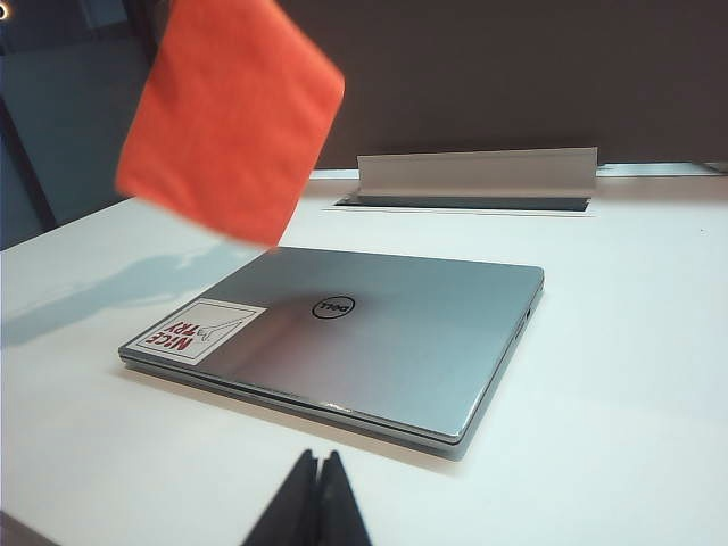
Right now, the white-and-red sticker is 39.2 centimeters from the gripper tips.
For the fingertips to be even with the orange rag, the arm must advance 38.0 centimeters.
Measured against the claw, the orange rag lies left.
